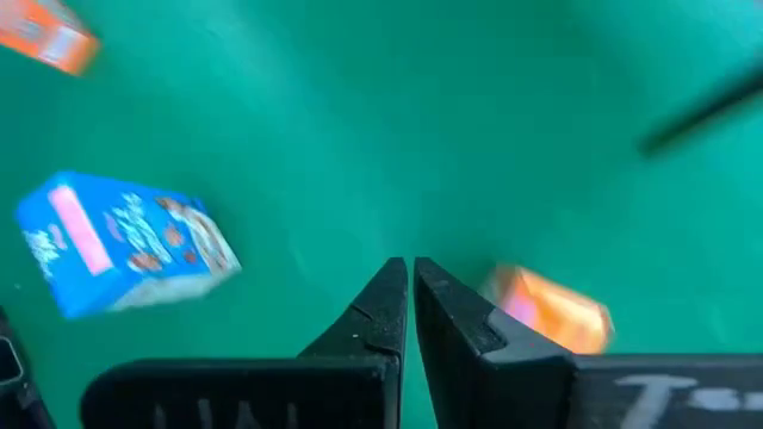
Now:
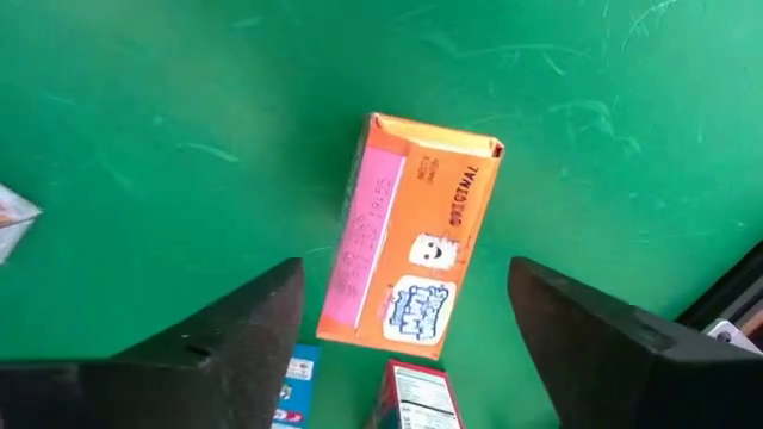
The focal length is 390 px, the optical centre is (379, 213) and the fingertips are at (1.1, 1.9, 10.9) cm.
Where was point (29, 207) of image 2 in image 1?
[235, 261]
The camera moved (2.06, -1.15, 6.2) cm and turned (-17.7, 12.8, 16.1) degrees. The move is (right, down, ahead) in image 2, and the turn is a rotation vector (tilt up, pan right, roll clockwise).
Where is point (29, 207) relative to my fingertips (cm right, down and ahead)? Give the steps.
Match in image 1: (235, 261)
Lens distortion: small
Without the rotation = (235, 261) rotated by (17.7, -12.8, -16.1) degrees = (132, 195)
Parallax in x = 132 - 29 = 103 px
Pixels from centre = 132 - 379 = -247 px
Depth = (focal length × move right - pixels from centre × move ahead) / parallax = (390 × 2.06 - (-247) × 6.2) / 103 = (803.4 - (-1531.4)) / 103 = 2334.8 / 103 = 22.7 cm
Right of the camera ≈ -20.7 cm
Down from the camera ≈ -0.3 cm
From the fingertips = (right, down, depth) - fingertips = (-20.7, -0.3, 22.7) - (1.1, 1.9, 10.9) = (-21.8, -2.2, 11.8) cm
Would closing now pinch that exact spot? no
